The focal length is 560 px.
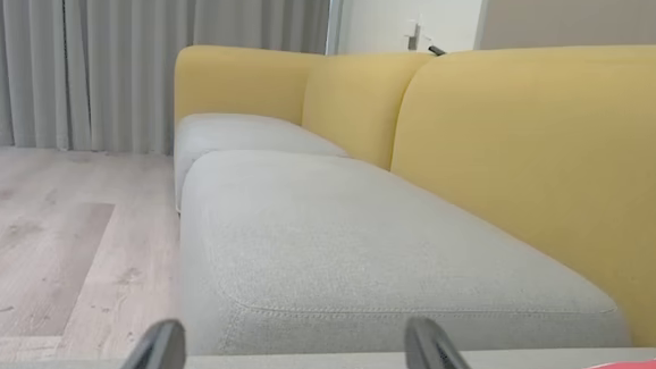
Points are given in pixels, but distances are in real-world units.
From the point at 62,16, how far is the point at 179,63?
87.6 centimetres

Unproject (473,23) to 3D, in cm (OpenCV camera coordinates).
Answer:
(46.6, -50.7, 194.2)

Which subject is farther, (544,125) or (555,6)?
(555,6)

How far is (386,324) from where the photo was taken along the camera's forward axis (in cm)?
62.2

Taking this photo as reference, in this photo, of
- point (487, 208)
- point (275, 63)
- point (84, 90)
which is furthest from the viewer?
point (84, 90)

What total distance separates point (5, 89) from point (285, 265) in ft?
10.51

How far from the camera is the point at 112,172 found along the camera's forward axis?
2.83m

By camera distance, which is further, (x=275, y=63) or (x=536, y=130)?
(x=275, y=63)

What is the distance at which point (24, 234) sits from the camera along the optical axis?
5.649 feet

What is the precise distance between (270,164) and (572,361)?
3.154ft

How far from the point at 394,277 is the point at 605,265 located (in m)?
0.38

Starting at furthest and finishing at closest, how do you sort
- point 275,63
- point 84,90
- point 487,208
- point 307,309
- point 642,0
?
point 84,90 → point 275,63 → point 642,0 → point 487,208 → point 307,309

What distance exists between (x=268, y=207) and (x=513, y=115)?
533 millimetres

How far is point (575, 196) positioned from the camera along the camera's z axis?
931 millimetres

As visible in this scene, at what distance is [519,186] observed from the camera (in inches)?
42.65

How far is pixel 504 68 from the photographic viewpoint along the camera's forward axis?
1.24 meters

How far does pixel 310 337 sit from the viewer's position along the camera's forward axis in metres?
0.60

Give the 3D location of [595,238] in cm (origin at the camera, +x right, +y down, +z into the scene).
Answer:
(41.1, 8.6, 87.5)

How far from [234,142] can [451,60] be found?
26.85 inches

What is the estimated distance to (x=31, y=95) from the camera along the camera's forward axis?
3.26 metres

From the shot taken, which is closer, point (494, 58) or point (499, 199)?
point (499, 199)

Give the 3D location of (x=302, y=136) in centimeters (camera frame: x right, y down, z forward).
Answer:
(-9.6, -16.9, 212.4)

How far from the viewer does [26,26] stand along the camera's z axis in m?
3.21
